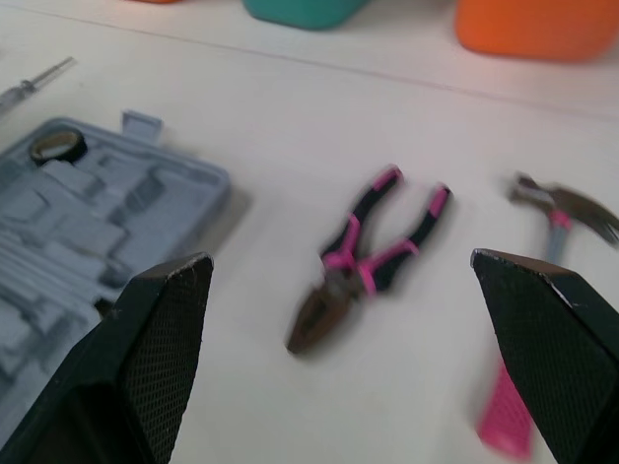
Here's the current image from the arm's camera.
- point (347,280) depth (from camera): 23 cm
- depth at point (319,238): 26 cm
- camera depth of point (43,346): 22 cm
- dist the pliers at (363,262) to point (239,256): 8 cm
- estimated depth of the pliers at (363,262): 23 cm
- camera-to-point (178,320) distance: 8 cm
